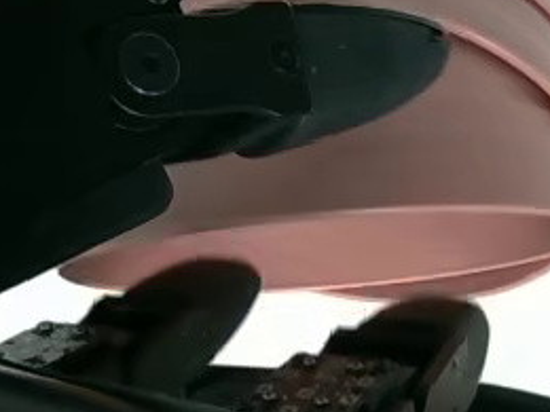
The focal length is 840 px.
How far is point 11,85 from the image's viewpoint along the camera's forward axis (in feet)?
0.292

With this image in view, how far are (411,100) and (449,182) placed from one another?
0.047 feet

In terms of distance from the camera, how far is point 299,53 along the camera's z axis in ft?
0.356

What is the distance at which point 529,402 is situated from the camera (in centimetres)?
91.9

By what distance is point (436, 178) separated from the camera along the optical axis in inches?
5.11

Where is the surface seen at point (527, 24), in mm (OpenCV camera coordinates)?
(47, -34, 155)

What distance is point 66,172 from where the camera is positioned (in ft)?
0.306

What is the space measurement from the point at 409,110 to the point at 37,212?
2.47 inches

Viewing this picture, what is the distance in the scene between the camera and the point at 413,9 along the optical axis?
5.36 inches

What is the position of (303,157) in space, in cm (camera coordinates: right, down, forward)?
(0.4, -0.7, 12.6)

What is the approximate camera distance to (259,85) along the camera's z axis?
0.103m

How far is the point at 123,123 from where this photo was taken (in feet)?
0.315

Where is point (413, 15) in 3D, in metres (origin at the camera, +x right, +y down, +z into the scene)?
(0.022, -0.029, 0.130)

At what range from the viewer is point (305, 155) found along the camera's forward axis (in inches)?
4.95
